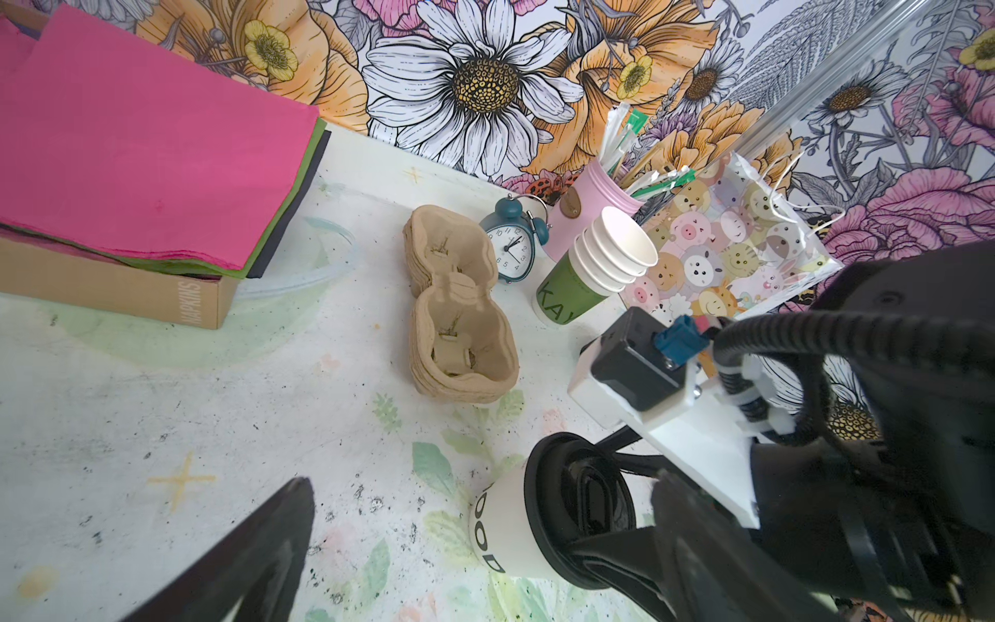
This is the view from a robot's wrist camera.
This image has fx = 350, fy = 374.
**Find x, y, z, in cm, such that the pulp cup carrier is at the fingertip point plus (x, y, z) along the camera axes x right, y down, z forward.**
-2.4, -4.9, 25.6

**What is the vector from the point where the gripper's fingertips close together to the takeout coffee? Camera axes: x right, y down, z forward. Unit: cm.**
3.4, 7.7, 12.5

